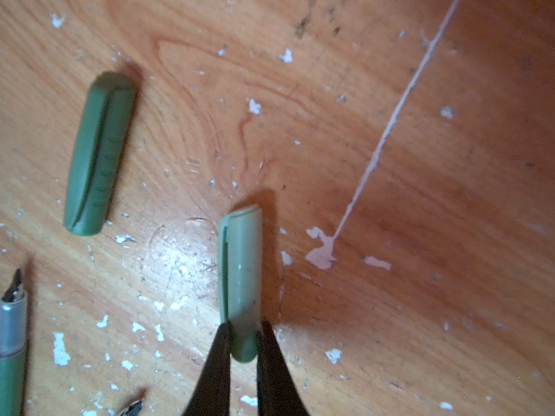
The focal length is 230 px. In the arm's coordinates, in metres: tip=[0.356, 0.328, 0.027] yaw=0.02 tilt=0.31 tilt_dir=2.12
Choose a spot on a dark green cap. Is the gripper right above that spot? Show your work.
Dark green cap: pixel (100, 155)
Going straight down, the gripper lands at: (241, 334)
Error right in the picture ≈ -0.049 m
Error up in the picture ≈ 0.067 m
Picture right, in the arm's axes = (cos(yaw), sin(yaw)) = (cos(0.02), sin(0.02)) = (1.000, 0.020)
Picture up, in the arm's axes = (-sin(yaw), cos(yaw)) = (-0.020, 1.000)
Move = error right × picture right + error up × picture up = -0.049 × (1.000, 0.020) + 0.067 × (-0.020, 1.000) = (-0.050, 0.066) m
Target = tip + move = (0.356, 0.328) + (-0.050, 0.066) = (0.306, 0.394) m
Distance to move = √((-0.050)² + 0.066²) = 0.083 m
Lined up (within 0.02 m)? 0.083 ≥ 0.02, so no
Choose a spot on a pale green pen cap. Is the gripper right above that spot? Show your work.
Pale green pen cap: pixel (241, 273)
Going straight down, the gripper lands at: (241, 334)
Error right in the picture ≈ 0.001 m
Error up in the picture ≈ 0.028 m
Picture right, in the arm's axes = (cos(yaw), sin(yaw)) = (cos(0.02), sin(0.02)) = (1.000, 0.020)
Picture up, in the arm's axes = (-sin(yaw), cos(yaw)) = (-0.020, 1.000)
Move = error right × picture right + error up × picture up = 0.001 × (1.000, 0.020) + 0.028 × (-0.020, 1.000) = (0.000, 0.028) m
Target = tip + move = (0.356, 0.328) + (0.000, 0.028) = (0.356, 0.356) m
Distance to move = √(0.000² + 0.028²) = 0.028 m
Lined up (within 0.02 m)? 0.028 ≥ 0.02, so no
